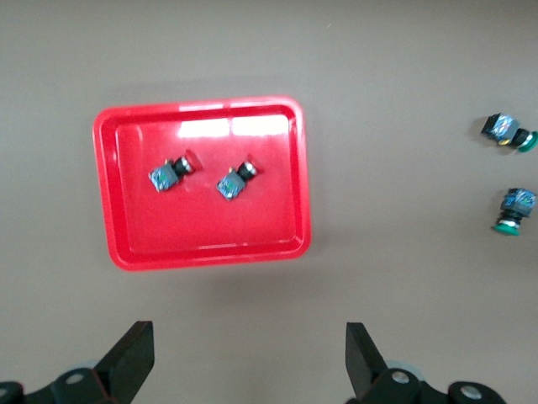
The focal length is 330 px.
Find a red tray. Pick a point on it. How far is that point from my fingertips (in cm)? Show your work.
Where the fingertips would meet: pixel (251, 329), depth: about 16.4 cm
Red tray: pixel (202, 244), depth: about 56.1 cm
Ahead = object depth - fingertip depth = 56.1 - 16.4 = 39.7 cm
Right of the fingertips: about -10.9 cm
Down from the fingertips: about 0.4 cm
Distance = sqrt(ahead^2 + right^2 + down^2) = sqrt(39.7^2 + (-10.9)^2 + 0.4^2) = 41.2 cm
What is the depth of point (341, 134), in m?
0.546
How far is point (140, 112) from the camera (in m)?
0.504
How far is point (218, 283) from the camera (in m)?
0.570
